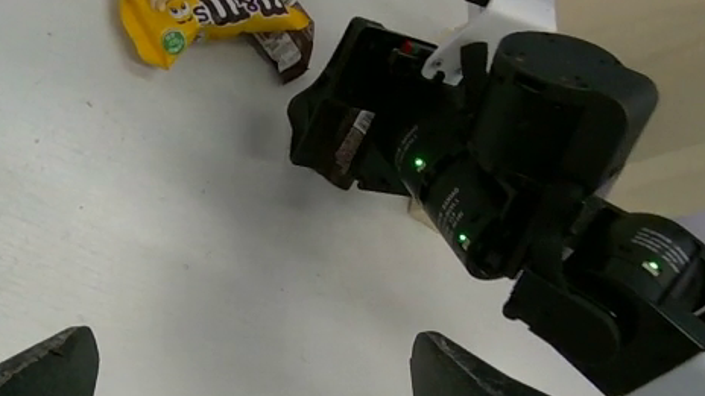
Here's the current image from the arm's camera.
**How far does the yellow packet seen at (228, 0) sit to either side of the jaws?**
Left 2.7 cm

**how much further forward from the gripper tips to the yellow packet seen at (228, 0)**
31.8 cm

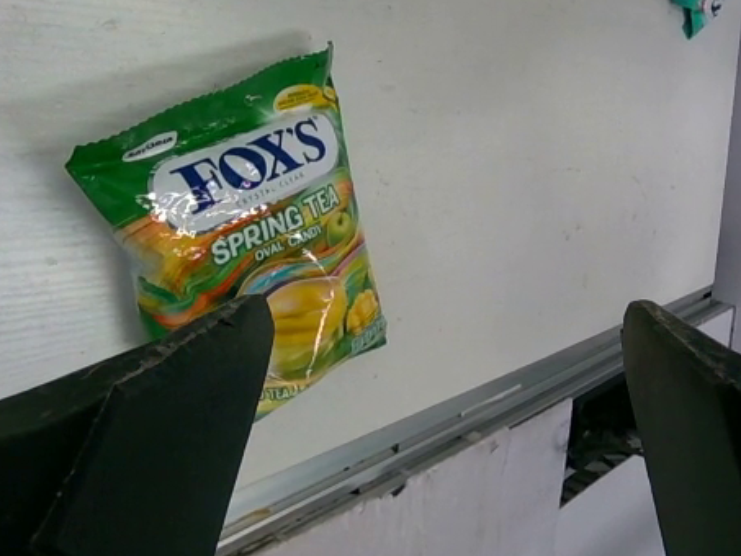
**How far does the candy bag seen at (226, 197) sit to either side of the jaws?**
Left 9.4 cm

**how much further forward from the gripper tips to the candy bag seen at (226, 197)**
9.8 cm

